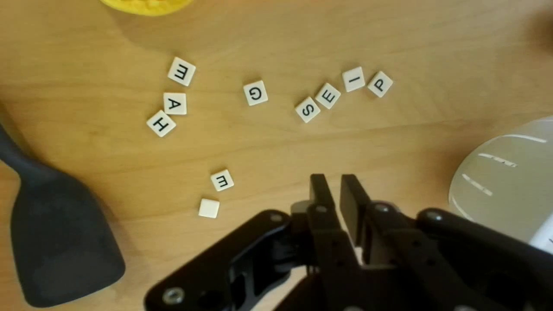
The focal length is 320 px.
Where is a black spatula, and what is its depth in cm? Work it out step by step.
Position in the image: (65, 237)
Opposite edges: (11, 218), (92, 192)
Size in pixels = sqrt((92 - 11)**2 + (218 - 192)**2) = 85 px
True size ~ 7.4 cm
Depth = focal length * true size / size in pixels = 320 * 7.4 / 85 = 27.9 cm
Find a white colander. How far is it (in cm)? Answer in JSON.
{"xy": [505, 189], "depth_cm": 24.3}
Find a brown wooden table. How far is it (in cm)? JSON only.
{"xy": [276, 145], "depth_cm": 31.5}
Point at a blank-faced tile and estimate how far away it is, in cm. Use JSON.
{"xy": [209, 208], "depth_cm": 32.6}
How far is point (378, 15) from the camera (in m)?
0.282
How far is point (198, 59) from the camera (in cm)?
27.4
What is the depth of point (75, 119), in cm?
27.7
